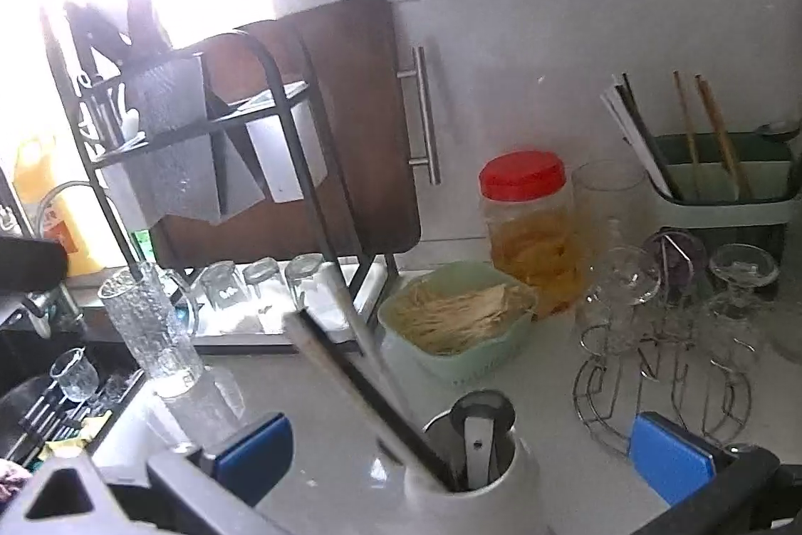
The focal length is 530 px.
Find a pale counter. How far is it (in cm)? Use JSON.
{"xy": [340, 476], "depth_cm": 45.0}
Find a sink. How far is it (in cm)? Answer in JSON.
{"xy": [19, 406], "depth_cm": 66.2}
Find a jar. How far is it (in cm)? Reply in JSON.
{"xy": [528, 225], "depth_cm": 54.9}
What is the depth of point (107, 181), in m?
0.515
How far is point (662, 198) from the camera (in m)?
0.485
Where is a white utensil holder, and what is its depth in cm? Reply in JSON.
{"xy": [489, 506], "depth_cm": 28.2}
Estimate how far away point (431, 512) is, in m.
0.287
